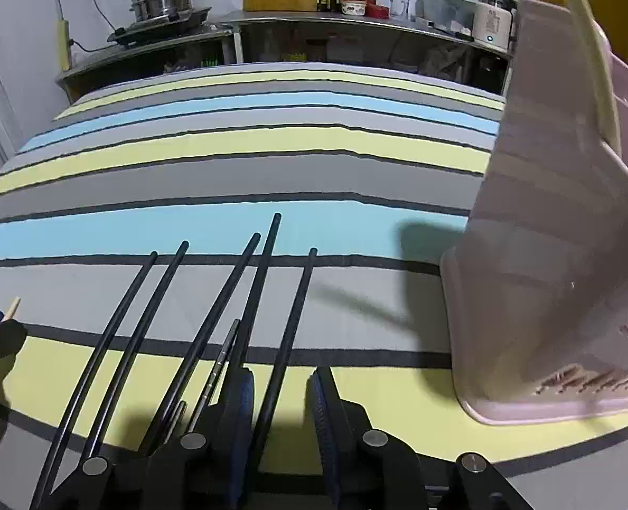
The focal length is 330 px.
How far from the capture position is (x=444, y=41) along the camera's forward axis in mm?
1101

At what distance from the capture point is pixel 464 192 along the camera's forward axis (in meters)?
0.218

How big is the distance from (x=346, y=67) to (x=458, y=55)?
1.130 metres

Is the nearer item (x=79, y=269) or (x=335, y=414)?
(x=335, y=414)

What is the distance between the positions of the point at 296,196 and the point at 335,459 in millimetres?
159

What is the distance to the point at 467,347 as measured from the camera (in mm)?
125

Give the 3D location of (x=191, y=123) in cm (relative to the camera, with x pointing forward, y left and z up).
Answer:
(28.4, 11.5, 13.2)

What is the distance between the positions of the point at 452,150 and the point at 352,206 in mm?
138

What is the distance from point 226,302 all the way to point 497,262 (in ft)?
0.390

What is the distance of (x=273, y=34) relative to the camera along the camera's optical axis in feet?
3.774

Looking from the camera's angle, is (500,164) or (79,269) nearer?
(500,164)

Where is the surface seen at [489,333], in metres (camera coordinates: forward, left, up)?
(0.110, -0.068, -0.028)

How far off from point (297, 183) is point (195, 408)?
0.491 ft

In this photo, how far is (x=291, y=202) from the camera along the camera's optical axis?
0.196 metres

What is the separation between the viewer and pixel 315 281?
0.157 metres

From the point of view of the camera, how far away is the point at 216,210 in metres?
0.192

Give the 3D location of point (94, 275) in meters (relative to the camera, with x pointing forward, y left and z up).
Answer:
(0.156, 0.125, -0.008)

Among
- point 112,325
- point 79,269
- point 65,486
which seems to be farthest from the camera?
point 79,269

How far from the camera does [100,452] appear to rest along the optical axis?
0.094 metres

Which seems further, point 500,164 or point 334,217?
point 334,217

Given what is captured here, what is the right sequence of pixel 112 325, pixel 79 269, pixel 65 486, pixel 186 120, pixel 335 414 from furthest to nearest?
pixel 186 120 > pixel 79 269 > pixel 112 325 > pixel 335 414 > pixel 65 486

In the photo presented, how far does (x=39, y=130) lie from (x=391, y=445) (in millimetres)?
1434

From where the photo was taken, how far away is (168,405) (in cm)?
11.2
